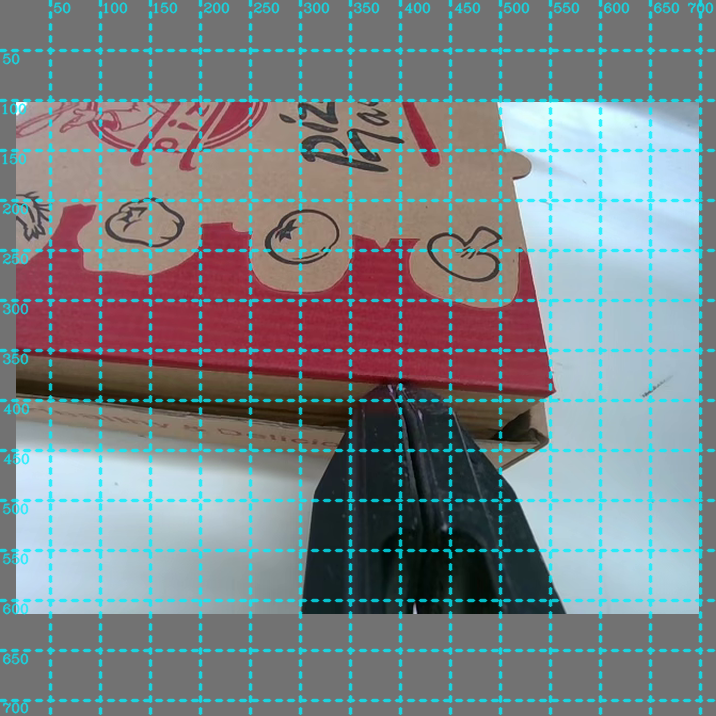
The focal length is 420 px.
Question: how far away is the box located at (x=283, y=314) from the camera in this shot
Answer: 10.3 centimeters

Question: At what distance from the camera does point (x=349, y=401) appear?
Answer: 10.1 centimeters

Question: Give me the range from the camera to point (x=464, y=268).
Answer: 11.1 centimeters

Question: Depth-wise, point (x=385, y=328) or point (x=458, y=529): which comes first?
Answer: point (x=458, y=529)

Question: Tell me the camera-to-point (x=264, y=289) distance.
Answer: 10.7 centimeters

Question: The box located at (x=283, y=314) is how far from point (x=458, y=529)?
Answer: 6.5 centimeters

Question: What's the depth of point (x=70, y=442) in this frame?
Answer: 13.1 centimeters

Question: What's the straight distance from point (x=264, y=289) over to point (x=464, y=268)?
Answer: 5.2 centimeters

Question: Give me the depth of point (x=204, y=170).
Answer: 13.1 centimeters

